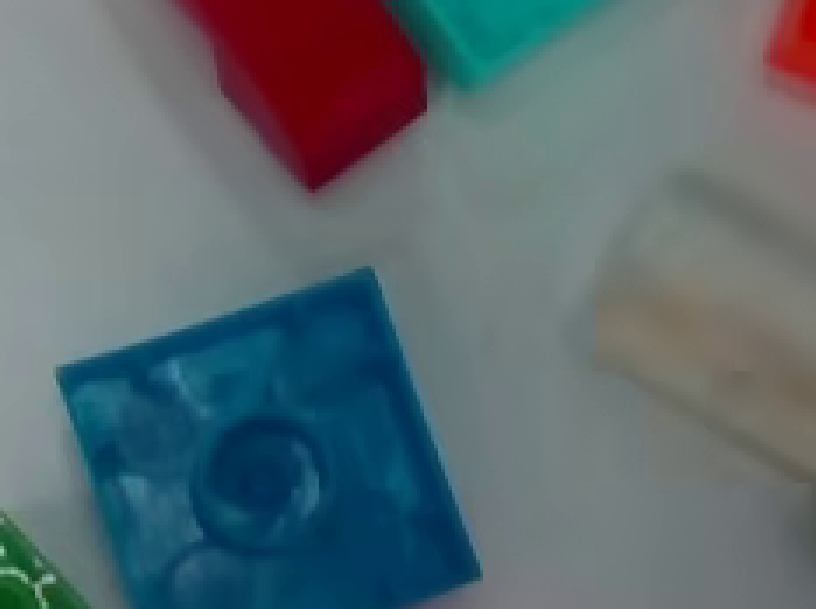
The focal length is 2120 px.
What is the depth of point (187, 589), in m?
0.197
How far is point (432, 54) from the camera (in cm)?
22.0
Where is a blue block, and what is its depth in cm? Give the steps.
Position in the image: (260, 456)
Edges: (109, 534), (424, 425)
Span in pixels = sqrt((424 - 109)^2 + (534 - 425)^2) = 333 px
Real span ≈ 3.1 cm
Distance = focal length * real span / span in pixels = 2120 * 3.1 / 333 = 19.7 cm
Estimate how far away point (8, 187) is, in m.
0.210
